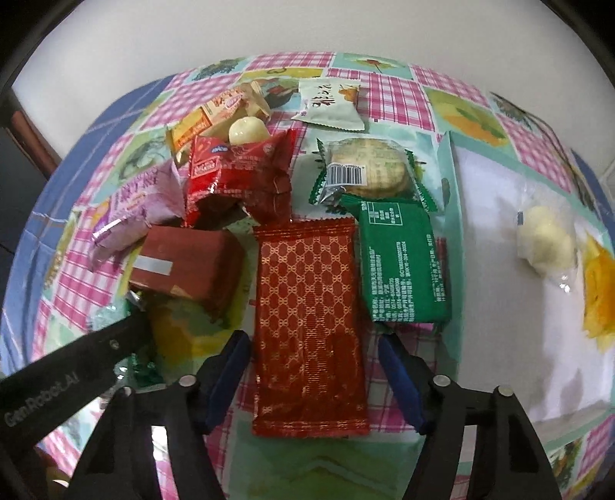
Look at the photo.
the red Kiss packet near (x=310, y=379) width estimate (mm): 53
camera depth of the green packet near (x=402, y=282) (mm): 107
